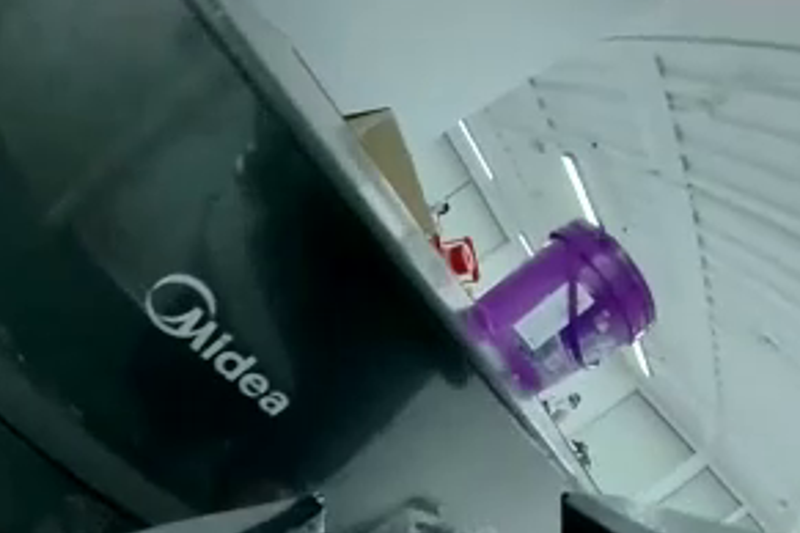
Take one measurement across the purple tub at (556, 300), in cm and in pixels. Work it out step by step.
Actual size ~ 14.3 cm
Edge pixels: (521, 261), (601, 359)
Apparent size = sqrt((601 - 521)**2 + (359 - 261)**2) = 127 px
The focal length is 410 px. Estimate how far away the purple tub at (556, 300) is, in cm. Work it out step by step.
Distance = focal length * actual size / apparent size = 410 * 14.3 / 127 = 46.2 cm
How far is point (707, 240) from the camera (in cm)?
303.2
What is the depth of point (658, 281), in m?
4.26
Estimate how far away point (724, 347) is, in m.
3.70
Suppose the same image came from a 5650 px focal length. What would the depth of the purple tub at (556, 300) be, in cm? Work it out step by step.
Distance = focal length * actual size / apparent size = 5650 * 14.3 / 127 = 636.2 cm
